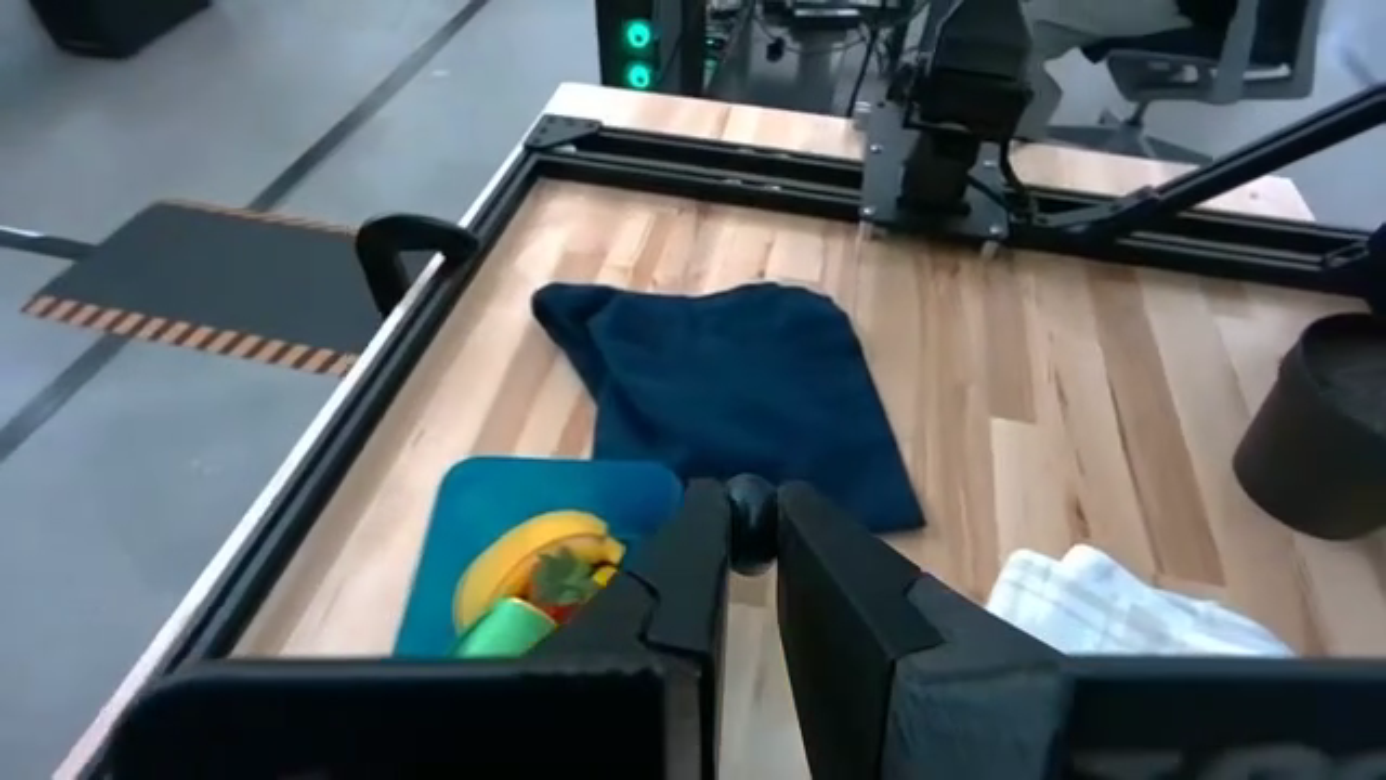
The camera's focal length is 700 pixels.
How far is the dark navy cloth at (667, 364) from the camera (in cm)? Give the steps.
Physical span ≈ 25.0 cm
Edges: (548, 333), (886, 422)
Span in the image = √((886 − 548)² + (422 − 333)²) = 350 px
Distance = focal length × physical span / span in the image = 700 × 25.0 / 350 = 50.0 cm
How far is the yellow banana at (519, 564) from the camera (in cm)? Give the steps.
Physical span ≈ 8.7 cm
Edges: (455, 594), (605, 526)
Span in the image = √((605 − 455)² + (594 − 526)²) = 165 px
Distance = focal length × physical span / span in the image = 700 × 8.7 / 165 = 36.9 cm
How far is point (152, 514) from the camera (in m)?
1.372
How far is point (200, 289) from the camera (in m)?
1.790
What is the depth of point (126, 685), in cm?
35.6
